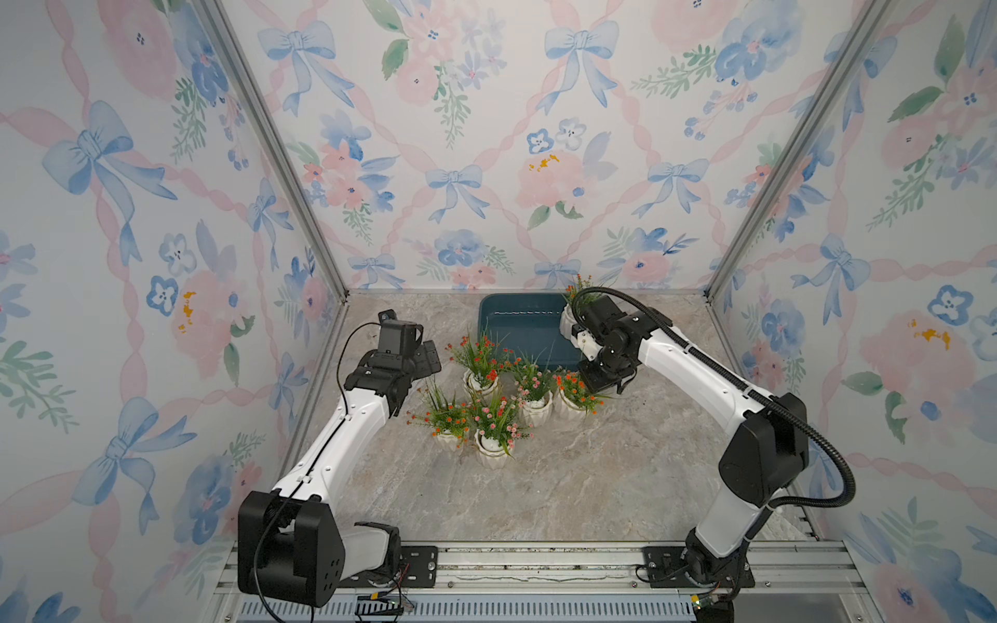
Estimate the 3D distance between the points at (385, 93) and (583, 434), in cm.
88.7
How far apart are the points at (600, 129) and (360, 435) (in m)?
0.824
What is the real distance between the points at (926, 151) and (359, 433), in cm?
98.5
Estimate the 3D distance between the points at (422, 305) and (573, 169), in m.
0.586
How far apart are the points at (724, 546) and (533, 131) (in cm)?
89.7
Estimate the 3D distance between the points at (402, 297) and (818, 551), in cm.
119.7
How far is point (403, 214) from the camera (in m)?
1.058
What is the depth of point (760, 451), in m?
0.459
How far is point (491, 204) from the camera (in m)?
1.039
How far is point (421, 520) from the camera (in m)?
0.816
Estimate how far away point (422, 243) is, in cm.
113.7
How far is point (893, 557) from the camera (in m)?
0.684
